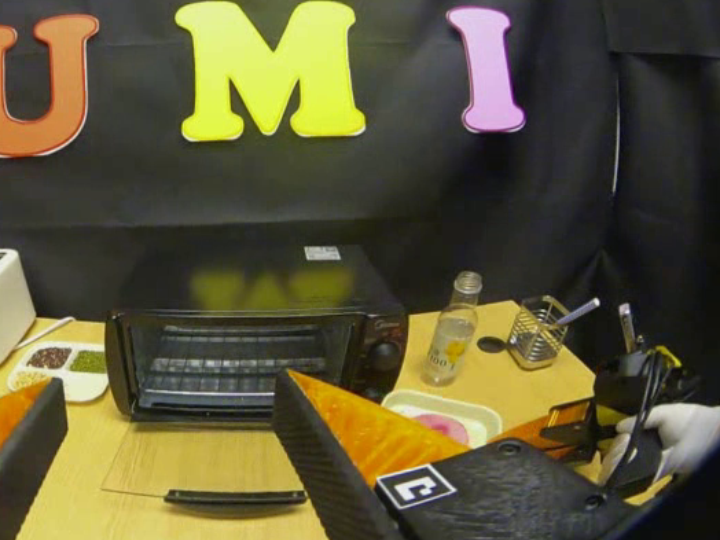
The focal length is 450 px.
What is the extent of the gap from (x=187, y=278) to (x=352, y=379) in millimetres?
231

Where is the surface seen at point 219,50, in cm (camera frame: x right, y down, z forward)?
(-20.6, -40.9, 60.8)

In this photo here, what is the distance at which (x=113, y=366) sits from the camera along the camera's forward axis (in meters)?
0.42

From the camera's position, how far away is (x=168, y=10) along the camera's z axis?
21.69 inches

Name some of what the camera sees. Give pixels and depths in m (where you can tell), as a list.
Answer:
- wire basket (540, 331)
- white plate (447, 412): 0.554 m
- black electric oven (256, 319): 0.419 m
- clear bottle (451, 331)

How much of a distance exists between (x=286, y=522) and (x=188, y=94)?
69.9 cm

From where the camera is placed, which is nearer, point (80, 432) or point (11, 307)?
point (80, 432)

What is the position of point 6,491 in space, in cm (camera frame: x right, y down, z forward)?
(-7.3, 6.8, 6.8)

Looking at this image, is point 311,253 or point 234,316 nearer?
point 234,316

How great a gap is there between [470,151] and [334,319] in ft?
1.72

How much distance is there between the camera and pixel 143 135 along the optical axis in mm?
615

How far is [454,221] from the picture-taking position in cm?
85.0

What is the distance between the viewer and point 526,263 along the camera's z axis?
0.96m

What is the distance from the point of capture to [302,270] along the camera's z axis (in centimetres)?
52.8

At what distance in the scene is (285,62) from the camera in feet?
2.14

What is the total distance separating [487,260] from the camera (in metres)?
0.92

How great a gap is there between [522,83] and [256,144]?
563 mm

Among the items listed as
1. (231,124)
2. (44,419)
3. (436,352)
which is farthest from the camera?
(231,124)
